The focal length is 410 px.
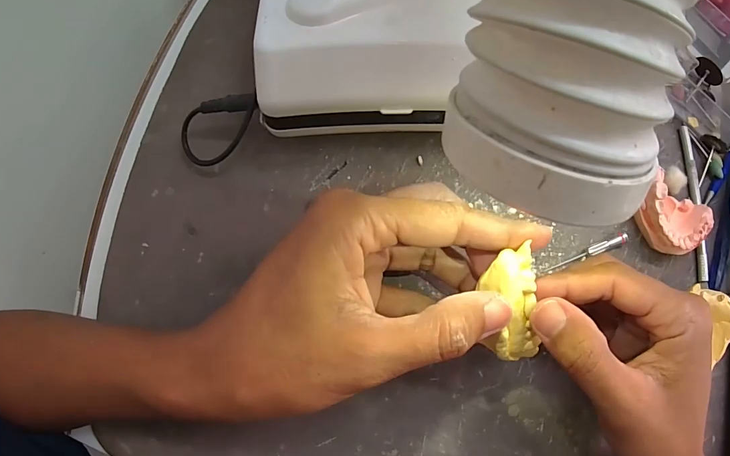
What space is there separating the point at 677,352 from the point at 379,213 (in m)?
0.13

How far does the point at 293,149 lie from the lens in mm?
223

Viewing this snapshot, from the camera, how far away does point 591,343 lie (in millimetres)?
129

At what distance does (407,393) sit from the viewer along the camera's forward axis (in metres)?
0.20

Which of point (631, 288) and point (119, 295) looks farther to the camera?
point (119, 295)

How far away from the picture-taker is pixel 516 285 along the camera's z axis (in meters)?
0.14

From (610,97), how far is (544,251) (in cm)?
15.5

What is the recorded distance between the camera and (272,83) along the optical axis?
17.2cm

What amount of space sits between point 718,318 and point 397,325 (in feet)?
0.72

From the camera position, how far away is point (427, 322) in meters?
0.13

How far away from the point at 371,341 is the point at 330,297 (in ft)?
0.07

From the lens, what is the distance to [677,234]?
0.20 metres

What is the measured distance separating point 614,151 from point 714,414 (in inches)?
10.53

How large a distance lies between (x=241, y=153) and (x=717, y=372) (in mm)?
349

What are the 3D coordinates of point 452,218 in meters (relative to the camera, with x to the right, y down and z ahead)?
(0.032, -0.004, 0.148)

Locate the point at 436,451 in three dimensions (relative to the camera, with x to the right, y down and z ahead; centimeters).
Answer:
(3.6, 11.6, 19.0)

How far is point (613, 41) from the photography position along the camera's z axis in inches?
2.56

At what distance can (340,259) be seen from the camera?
13.9 centimetres

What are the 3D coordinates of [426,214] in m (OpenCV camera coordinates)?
(0.022, -0.005, 0.147)
